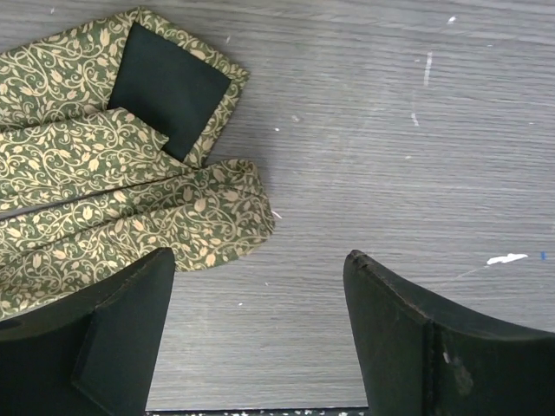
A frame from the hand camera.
- the patterned fabric seen at <14, 140> sideways distance from gripper (m): 0.119 to the left
- the patterned fabric seen at <14, 140> forward separation from the gripper tips along the approach axis (m): 0.062
